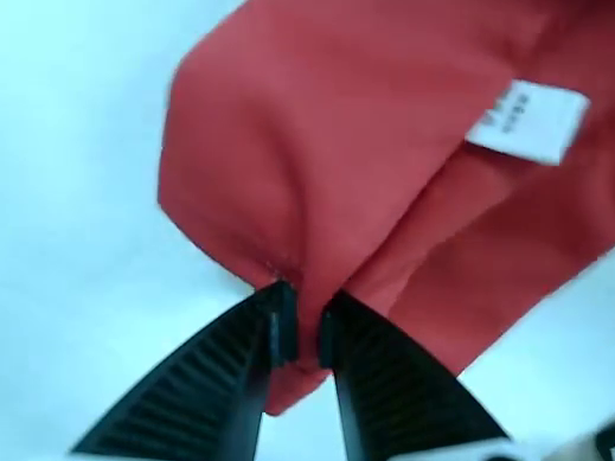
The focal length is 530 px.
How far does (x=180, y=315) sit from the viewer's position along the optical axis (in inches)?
9.63

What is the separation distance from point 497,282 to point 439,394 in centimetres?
12.8

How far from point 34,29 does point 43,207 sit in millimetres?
72

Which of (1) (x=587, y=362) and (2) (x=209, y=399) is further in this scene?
(1) (x=587, y=362)

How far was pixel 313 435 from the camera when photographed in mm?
261

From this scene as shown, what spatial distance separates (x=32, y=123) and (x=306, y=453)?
19.3cm

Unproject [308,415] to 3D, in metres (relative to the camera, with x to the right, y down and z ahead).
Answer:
(0.001, 0.088, 0.257)

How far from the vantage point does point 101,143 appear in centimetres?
22.2

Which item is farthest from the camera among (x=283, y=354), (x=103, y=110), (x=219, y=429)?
(x=103, y=110)

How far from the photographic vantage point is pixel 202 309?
24.3 cm

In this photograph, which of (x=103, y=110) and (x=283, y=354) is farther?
(x=103, y=110)

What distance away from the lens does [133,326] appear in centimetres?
24.9

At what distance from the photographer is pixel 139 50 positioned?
8.20 inches

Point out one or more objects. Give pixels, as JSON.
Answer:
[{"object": "small white label", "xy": [530, 121]}]

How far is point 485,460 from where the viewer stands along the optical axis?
0.076 meters

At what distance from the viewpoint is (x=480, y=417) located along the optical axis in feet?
0.283

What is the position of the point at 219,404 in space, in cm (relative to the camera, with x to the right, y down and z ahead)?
(-1.5, 3.0, 9.2)

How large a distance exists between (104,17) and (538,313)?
0.212 meters
